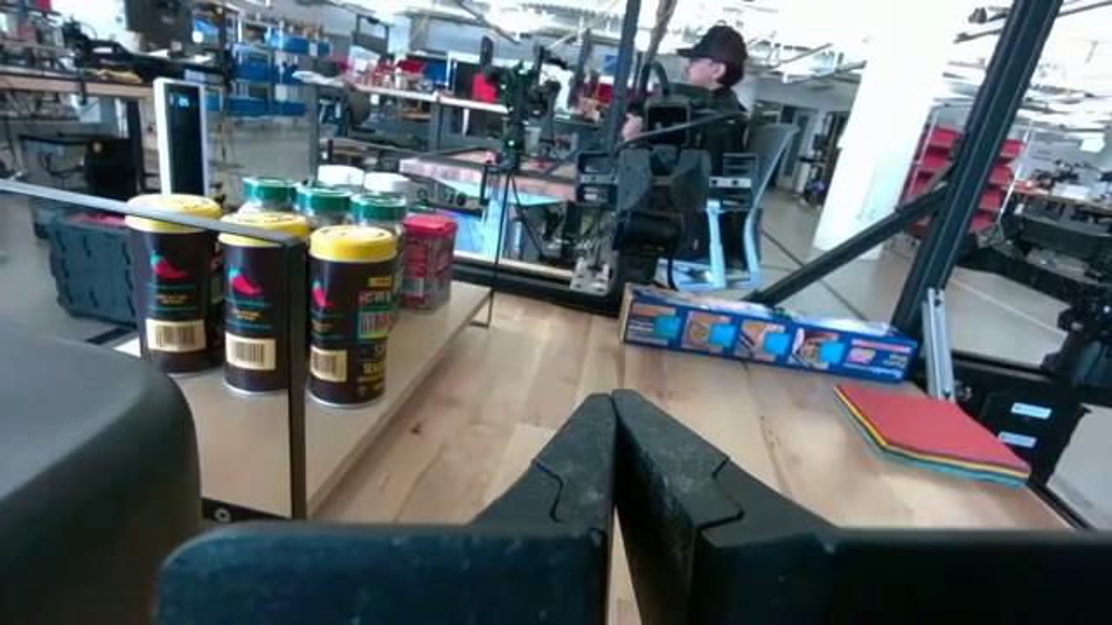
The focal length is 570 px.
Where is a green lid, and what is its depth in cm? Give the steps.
Pixel: (376, 207)
Endpoints: (351, 205), (405, 208)
Size in the image = sqrt((405 - 351)**2 + (208 - 205)**2) = 54 px
True size ~ 4.2 cm
Distance from the camera = focal length * true size / size in the image = 570 * 4.2 / 54 = 44.3 cm
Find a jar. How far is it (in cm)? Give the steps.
Pixel: (268, 191)
Endpoints: (244, 195), (294, 195)
Size in the image = 294 - 244 = 50 px
True size ~ 3.9 cm
Distance from the camera = focal length * true size / size in the image = 570 * 3.9 / 50 = 44.5 cm
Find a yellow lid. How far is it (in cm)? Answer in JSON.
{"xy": [350, 243], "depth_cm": 32.6}
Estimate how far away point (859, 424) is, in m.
0.558
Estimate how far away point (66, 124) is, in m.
3.044
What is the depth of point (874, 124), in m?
3.742
